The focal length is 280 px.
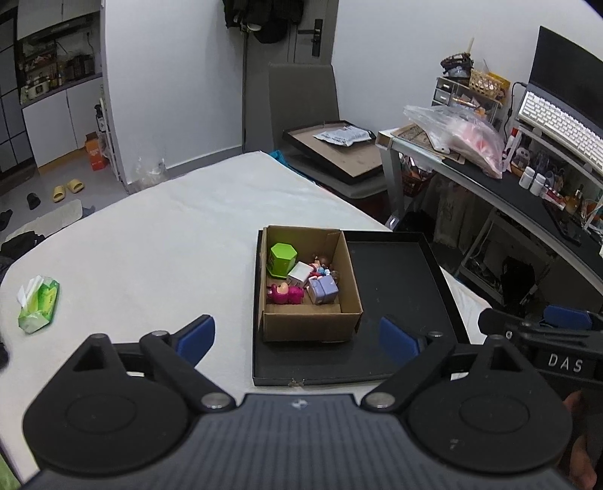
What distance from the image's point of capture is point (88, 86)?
5.605 ft

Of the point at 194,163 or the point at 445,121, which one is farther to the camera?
the point at 194,163

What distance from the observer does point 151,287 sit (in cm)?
53.8

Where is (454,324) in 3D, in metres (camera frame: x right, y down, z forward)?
(0.334, 0.157, 0.519)

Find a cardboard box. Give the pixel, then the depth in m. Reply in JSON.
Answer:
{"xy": [312, 323], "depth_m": 0.428}

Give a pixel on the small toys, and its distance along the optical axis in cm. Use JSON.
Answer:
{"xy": [301, 283], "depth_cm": 54.5}

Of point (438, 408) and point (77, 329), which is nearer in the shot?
point (438, 408)

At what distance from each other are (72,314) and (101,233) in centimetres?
27.2

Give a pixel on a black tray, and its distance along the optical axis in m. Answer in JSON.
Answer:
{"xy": [399, 286], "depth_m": 0.595}

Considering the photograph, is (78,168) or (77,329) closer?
(77,329)

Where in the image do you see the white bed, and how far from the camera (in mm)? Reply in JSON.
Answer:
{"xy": [158, 241], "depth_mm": 643}

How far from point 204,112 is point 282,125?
0.912m

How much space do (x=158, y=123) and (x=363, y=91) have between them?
1.235 meters

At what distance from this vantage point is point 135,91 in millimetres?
1253

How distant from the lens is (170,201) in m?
0.768

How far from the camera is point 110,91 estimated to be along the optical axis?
1146mm

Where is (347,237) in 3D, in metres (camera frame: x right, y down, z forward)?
(0.119, -0.033, 0.675)

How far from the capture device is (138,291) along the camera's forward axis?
0.525 metres

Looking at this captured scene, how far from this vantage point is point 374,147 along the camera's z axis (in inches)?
46.28

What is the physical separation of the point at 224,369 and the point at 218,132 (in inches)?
70.52

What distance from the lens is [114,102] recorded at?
120.3 cm
